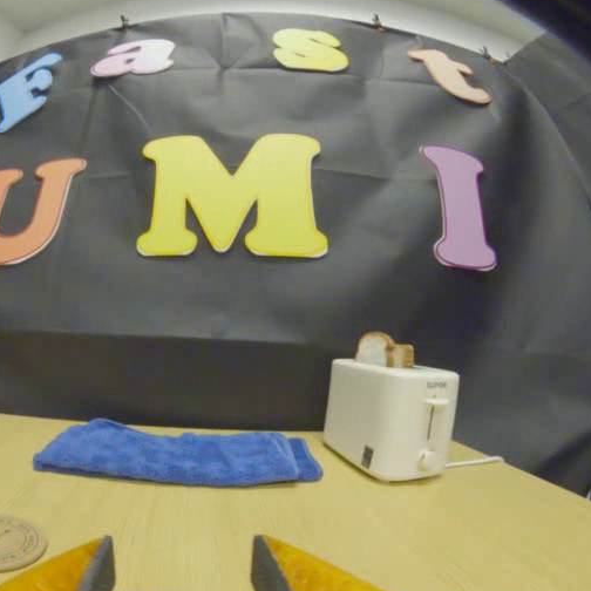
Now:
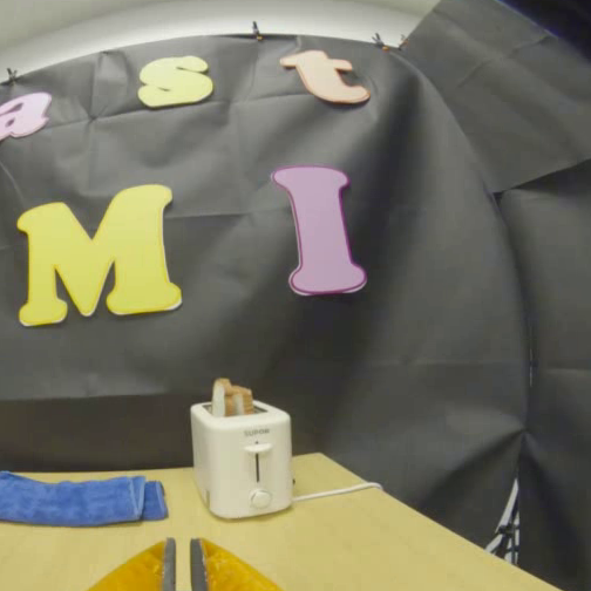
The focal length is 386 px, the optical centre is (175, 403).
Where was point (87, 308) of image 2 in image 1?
[221, 244]
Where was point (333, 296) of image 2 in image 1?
[468, 272]
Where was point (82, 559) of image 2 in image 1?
[249, 526]
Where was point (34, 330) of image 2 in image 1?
[153, 261]
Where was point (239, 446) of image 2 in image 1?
[420, 397]
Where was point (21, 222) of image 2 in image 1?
[148, 149]
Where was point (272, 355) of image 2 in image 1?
[411, 320]
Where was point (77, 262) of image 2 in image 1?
[214, 195]
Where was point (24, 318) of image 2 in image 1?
[142, 247]
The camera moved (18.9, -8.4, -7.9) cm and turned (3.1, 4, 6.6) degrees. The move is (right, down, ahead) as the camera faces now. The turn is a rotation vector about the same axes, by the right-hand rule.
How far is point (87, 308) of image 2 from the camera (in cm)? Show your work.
In image 1: (221, 244)
Lens distortion: too large to triangulate
Depth ≈ 78.5 cm
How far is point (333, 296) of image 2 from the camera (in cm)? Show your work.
In image 1: (468, 272)
Lens distortion: too large to triangulate
Depth ≈ 68.8 cm
